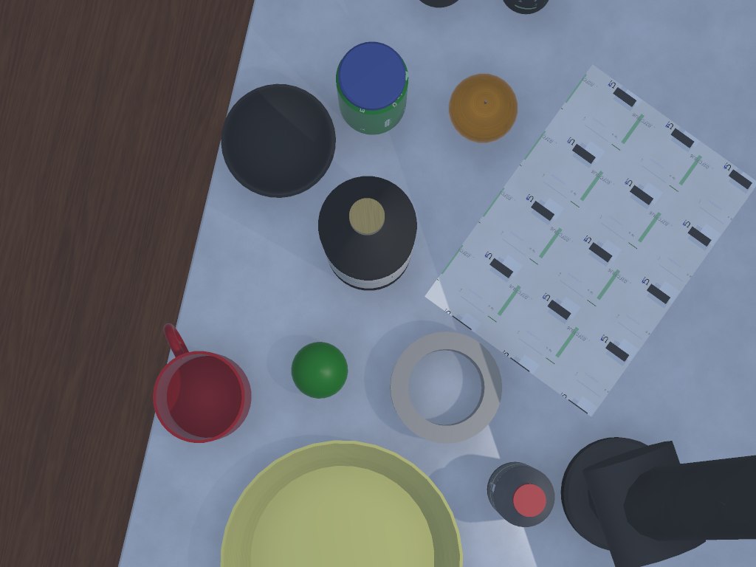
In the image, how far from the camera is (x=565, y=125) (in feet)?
5.599

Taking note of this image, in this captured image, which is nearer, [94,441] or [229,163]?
[229,163]

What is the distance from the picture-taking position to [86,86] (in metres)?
2.579

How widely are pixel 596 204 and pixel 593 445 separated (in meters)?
0.248

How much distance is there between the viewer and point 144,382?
8.361ft

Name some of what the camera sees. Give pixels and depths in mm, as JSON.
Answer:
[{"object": "mug", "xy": [200, 393], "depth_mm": 1685}, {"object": "ball", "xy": [319, 370], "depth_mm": 1633}]

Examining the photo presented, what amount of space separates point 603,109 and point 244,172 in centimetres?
37.6

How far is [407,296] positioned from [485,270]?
3.33 inches

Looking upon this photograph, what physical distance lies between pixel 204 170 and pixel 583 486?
43.47 inches

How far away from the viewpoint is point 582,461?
64.93 inches

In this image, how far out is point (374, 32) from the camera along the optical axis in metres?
1.713

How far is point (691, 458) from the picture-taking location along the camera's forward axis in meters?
1.684

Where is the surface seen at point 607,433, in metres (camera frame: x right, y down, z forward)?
(0.234, 0.153, 1.686)

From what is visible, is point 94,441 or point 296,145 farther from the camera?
point 94,441

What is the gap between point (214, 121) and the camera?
257.5 cm

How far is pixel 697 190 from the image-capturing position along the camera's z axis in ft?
5.584

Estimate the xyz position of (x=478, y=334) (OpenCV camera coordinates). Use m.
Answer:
(0.102, 0.052, 1.692)
